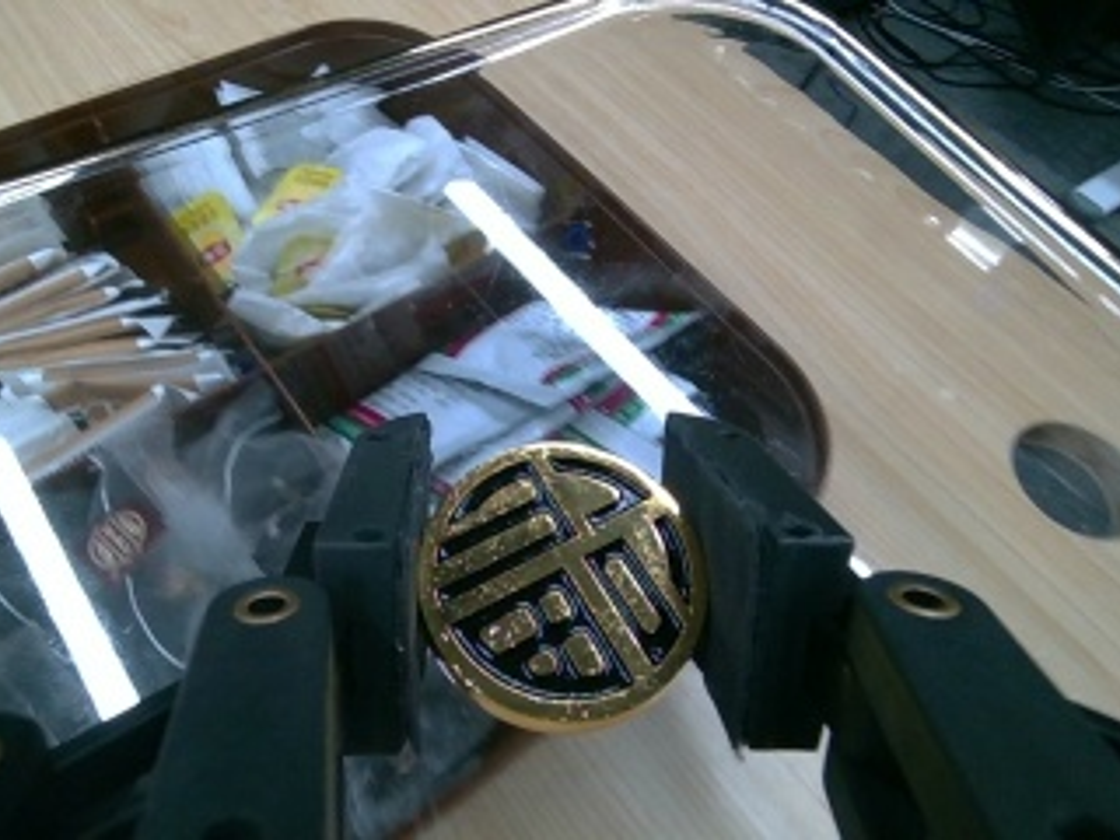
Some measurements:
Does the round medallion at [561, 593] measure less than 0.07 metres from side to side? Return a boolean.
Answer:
true
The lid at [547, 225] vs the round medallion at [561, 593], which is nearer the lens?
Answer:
The nearer one is the round medallion.
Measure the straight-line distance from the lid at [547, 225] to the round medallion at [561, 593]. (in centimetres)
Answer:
The distance is about 21.3 centimetres.
